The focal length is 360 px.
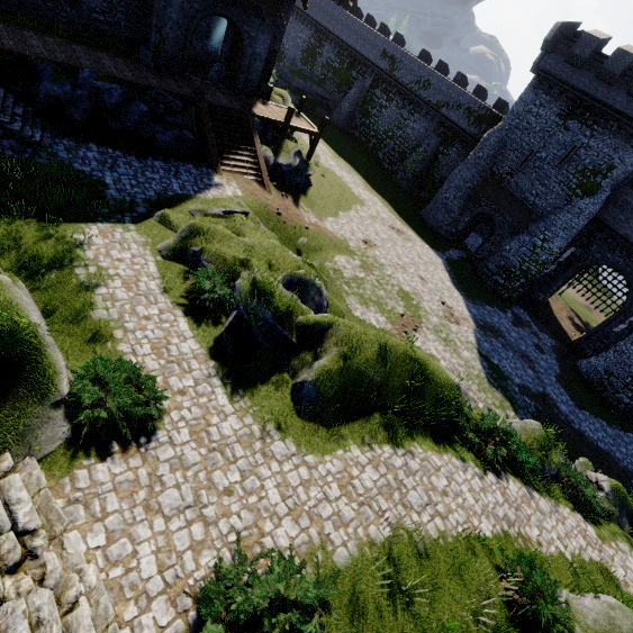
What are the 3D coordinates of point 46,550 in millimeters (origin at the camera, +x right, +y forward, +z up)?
(-4309, 5726, -3733)

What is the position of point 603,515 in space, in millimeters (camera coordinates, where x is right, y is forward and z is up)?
(10871, 13714, -7551)

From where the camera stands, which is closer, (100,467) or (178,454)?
(100,467)

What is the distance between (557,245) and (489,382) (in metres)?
15.6

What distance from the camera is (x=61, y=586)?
553cm

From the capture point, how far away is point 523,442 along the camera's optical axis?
13922 mm

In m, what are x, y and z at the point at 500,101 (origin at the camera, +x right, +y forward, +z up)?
(18.68, 36.53, 21.76)

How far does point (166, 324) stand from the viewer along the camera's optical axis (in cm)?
1073

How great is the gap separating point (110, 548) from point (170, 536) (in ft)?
3.33

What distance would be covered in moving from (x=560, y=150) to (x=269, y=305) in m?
29.1

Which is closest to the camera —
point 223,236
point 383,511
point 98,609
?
point 98,609

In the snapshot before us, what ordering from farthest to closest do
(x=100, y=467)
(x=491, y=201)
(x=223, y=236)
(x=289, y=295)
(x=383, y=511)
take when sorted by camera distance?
(x=491, y=201) > (x=223, y=236) > (x=289, y=295) > (x=383, y=511) > (x=100, y=467)

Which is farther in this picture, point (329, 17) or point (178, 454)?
point (329, 17)

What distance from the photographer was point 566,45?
86.3ft

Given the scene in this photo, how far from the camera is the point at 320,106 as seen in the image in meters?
45.3

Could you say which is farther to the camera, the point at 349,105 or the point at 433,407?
the point at 349,105

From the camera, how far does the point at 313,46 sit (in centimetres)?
4919

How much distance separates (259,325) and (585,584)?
41.9 ft

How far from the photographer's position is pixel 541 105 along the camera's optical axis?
28315 mm

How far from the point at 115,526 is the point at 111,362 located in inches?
137

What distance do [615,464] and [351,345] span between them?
2073 cm

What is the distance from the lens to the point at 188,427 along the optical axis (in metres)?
8.66

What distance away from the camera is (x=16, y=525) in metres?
5.64
